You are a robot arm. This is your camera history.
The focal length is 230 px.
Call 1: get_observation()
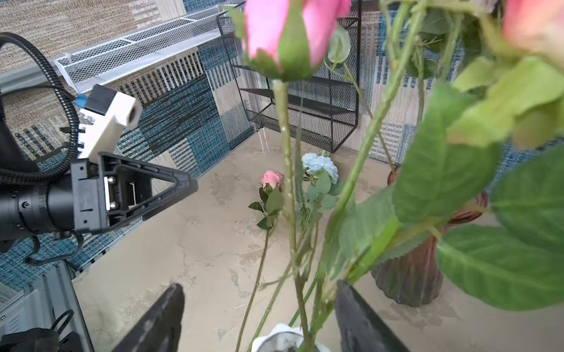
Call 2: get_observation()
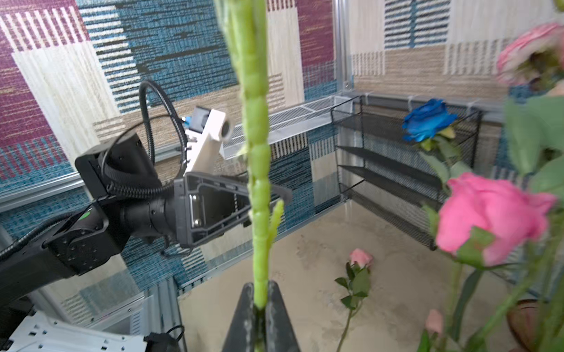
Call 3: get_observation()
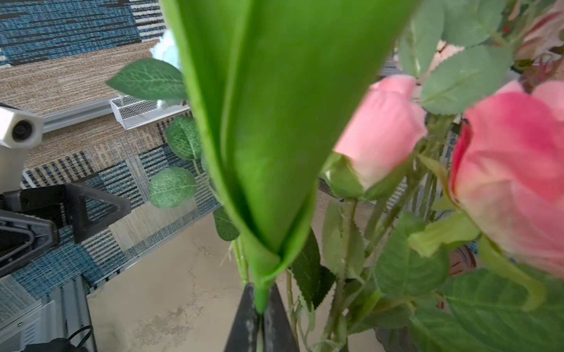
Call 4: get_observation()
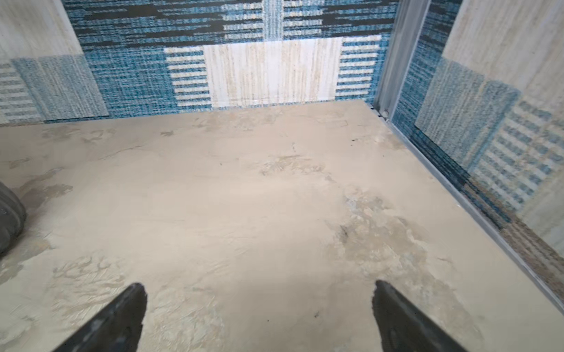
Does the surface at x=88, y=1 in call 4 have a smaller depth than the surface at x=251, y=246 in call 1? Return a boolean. True
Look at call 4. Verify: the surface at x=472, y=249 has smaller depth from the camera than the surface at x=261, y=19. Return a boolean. True
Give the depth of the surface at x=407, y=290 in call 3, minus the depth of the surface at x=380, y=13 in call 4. -0.268 m.
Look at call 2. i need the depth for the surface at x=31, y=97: 0.435 m.
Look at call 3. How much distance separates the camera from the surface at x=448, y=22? 0.134 m.
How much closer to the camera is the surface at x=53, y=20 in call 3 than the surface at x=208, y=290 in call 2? 0.273 m.
